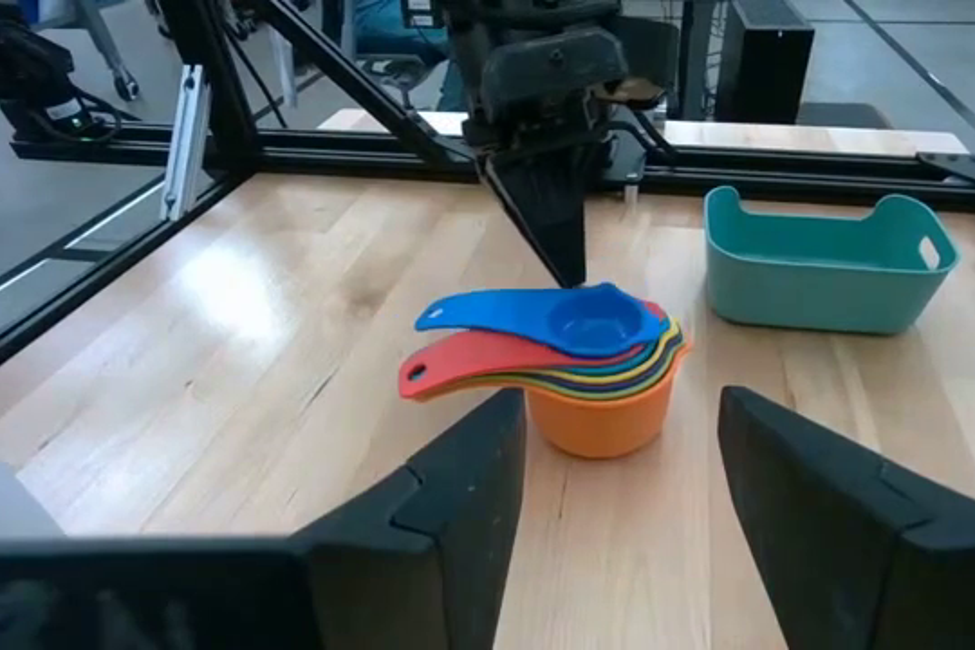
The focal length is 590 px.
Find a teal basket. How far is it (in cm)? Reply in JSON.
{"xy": [826, 271], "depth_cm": 35.7}
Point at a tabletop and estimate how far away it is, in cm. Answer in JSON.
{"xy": [356, 226], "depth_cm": 52.2}
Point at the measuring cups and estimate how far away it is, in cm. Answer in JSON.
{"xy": [600, 387], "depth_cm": 28.1}
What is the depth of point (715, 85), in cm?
246.1
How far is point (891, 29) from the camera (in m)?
4.062
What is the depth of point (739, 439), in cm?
9.6
